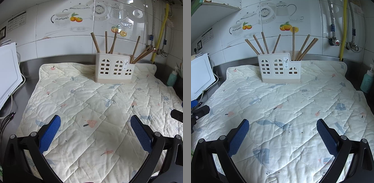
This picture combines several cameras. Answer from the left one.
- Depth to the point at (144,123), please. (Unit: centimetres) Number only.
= 21.8
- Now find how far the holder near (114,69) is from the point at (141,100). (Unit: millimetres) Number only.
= 181
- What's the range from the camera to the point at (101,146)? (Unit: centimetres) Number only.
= 17.2
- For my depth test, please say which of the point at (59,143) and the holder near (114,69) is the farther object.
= holder near (114,69)
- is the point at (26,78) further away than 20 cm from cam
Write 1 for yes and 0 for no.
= 1
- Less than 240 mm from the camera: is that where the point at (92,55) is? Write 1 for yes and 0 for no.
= 0
